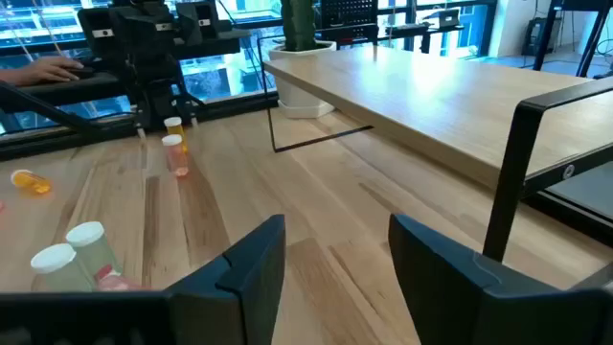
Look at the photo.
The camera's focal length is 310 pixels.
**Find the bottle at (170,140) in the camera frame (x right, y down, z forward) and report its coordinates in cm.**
-20.3, -4.7, 44.5

